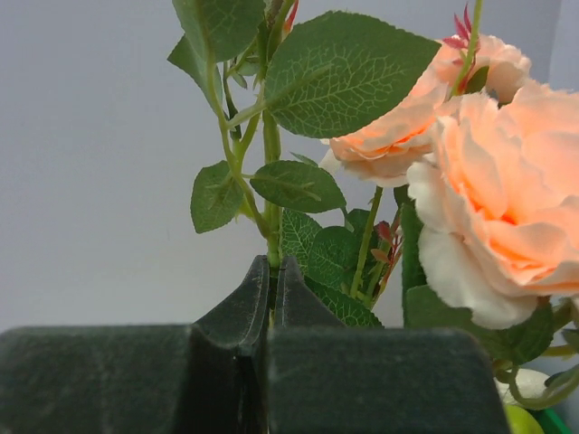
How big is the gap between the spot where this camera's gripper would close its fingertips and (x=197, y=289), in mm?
436

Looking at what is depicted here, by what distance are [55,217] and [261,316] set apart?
525mm

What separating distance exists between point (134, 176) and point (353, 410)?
50.6 cm

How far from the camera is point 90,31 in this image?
1.343 ft

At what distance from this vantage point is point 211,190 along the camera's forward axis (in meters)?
0.118

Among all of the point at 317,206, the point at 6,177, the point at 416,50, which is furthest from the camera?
the point at 6,177

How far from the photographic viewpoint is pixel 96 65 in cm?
42.4

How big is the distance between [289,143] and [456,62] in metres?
0.306

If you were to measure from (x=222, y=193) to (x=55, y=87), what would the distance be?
1.444 feet

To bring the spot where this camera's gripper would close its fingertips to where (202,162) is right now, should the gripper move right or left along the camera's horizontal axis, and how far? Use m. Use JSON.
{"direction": "left", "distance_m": 0.114}

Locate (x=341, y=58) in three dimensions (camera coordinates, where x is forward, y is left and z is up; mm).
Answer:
(86, -12, 39)

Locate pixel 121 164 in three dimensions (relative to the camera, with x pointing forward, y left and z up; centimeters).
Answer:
(47.3, 22.8, 7.3)

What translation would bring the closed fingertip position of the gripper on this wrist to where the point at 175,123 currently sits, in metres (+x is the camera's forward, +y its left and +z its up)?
(0.307, 0.145, 0.143)

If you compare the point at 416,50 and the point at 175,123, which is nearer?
the point at 416,50

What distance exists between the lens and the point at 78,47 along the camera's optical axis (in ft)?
1.364

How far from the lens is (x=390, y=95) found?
8.9 centimetres

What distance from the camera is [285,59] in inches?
3.57

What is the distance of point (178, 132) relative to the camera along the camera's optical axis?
0.460 m

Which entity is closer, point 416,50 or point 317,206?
point 416,50

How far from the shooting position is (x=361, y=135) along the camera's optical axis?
6.28 inches

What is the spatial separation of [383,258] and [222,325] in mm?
135

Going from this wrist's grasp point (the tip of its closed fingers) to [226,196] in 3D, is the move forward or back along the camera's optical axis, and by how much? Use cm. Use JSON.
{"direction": "back", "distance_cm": 3.1}

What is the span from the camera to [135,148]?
1.529ft

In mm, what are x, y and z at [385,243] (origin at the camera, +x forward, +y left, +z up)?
(198, -52, -14)

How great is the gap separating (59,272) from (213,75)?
21.87 inches

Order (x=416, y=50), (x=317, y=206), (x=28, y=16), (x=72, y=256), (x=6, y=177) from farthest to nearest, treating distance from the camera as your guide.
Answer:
(x=72, y=256) > (x=6, y=177) > (x=28, y=16) > (x=317, y=206) > (x=416, y=50)

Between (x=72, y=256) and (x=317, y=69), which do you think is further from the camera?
(x=72, y=256)
